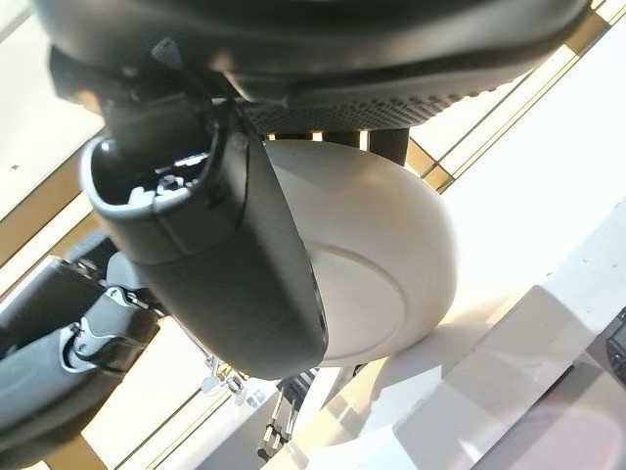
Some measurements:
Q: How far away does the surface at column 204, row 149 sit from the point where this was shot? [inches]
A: 2.2 inches
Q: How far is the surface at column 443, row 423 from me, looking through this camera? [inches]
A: 5.0 inches
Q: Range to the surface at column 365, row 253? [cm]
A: 12.2 centimeters
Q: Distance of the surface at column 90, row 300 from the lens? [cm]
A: 16.9 centimeters
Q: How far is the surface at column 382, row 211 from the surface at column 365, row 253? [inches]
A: 0.7 inches
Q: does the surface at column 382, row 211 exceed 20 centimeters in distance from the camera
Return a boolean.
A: false
